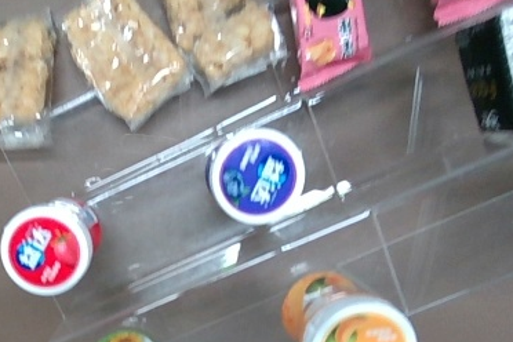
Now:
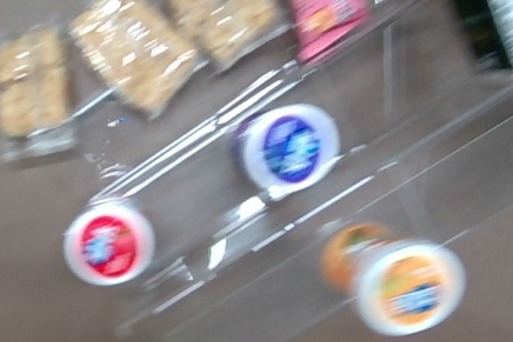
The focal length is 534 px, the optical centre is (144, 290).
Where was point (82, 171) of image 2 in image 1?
[52, 174]
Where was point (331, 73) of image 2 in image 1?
[330, 112]
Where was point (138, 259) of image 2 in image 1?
[75, 272]
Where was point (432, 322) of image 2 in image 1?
out of view
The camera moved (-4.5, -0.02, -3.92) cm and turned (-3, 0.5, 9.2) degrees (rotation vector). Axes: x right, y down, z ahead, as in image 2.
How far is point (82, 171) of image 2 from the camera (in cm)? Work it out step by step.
In image 1: (52, 174)
Lens distortion: small
Corrected for the turn = (52, 174) rotated by (3, -0.5, -9.2) degrees = (26, 161)
Parallax in x = 26 − 82 = -56 px
Pixels from centre = 26 − 144 = -118 px
Depth = (focal length × move right − pixels from centre × move ahead) / parallax = (534 × (-4.5) − (-118) × (-3.92)) / (-56) = (-2403 − 462.56) / (-56) = -2865.56 / (-56) = 51.2 cm
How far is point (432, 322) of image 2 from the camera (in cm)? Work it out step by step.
In image 1: out of view, so can't triangulate
Estimated depth ≈ 31.5 cm
